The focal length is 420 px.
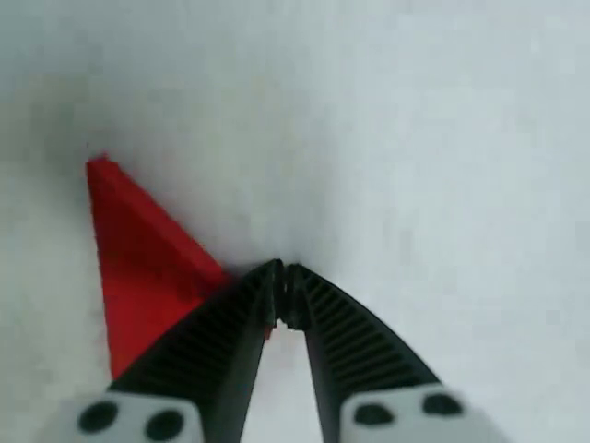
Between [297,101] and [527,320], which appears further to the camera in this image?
[527,320]

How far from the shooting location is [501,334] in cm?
13.9

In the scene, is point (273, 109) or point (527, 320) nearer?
point (273, 109)

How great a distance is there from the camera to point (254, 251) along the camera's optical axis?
0.125 metres

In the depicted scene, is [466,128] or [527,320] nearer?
[466,128]

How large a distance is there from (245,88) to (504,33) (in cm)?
6.0

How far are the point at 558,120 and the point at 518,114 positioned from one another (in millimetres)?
10

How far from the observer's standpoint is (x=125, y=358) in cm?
13.6

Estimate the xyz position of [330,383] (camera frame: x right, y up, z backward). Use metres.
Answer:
(0.008, -0.034, -0.086)

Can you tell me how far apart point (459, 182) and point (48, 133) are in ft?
0.355

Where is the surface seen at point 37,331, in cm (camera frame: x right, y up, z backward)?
(-8.5, -3.9, -14.1)

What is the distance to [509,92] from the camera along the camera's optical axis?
0.332 feet

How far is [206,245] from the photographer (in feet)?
0.408

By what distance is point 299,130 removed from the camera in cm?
10.6

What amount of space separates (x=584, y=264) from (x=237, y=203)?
0.342 feet

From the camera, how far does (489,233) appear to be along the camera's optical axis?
0.394 feet

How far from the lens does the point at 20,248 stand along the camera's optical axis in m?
0.125

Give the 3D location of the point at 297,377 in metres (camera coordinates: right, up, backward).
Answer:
(0.003, -0.055, -0.142)

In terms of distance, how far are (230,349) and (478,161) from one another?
0.078 m

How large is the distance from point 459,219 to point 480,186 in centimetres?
1.1

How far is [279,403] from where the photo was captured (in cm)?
14.8
